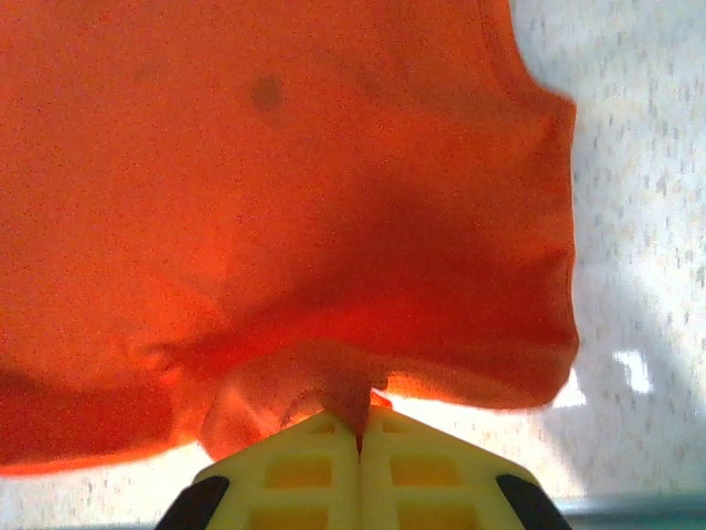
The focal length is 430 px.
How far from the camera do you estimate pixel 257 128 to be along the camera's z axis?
0.255 meters

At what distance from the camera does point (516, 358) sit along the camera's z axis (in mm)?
220

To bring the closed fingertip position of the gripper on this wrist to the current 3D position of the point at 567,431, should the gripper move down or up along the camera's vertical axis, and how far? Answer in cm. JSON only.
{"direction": "down", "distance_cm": 5.2}

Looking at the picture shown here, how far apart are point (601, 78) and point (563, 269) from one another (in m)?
0.092

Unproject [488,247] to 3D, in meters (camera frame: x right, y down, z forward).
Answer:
(0.070, -0.011, 0.227)

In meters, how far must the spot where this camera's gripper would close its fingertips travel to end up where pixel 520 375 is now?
0.151

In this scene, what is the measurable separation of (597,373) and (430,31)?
0.196 meters

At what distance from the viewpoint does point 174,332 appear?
29.3 cm

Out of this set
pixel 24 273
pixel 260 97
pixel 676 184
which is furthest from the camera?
pixel 24 273

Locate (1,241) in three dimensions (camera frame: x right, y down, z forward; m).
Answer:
(-0.268, -0.021, 0.324)

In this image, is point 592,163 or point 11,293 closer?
point 592,163

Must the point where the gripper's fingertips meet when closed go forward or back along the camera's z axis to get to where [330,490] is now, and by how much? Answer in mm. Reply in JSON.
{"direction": "back", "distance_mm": 29}

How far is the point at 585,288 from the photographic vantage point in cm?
21.7

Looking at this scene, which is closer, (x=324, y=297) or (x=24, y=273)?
(x=324, y=297)

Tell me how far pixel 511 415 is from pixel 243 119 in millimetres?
229

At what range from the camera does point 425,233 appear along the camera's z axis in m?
0.236

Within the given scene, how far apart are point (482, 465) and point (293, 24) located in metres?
0.248

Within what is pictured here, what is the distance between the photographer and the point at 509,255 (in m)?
0.225

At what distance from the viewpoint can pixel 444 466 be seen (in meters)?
0.070

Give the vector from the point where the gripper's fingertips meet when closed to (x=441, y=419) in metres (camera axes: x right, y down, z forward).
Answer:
(0.049, 0.051, 0.154)

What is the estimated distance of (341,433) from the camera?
7.8cm

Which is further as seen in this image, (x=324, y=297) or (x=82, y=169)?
(x=82, y=169)

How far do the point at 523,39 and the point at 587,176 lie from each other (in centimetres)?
7.4

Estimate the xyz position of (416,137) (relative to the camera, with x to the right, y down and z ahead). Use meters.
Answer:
(0.033, -0.070, 0.230)

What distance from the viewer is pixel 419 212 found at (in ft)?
0.771

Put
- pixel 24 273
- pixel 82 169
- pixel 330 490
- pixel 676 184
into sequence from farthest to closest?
1. pixel 24 273
2. pixel 82 169
3. pixel 676 184
4. pixel 330 490

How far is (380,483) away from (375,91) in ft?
0.697
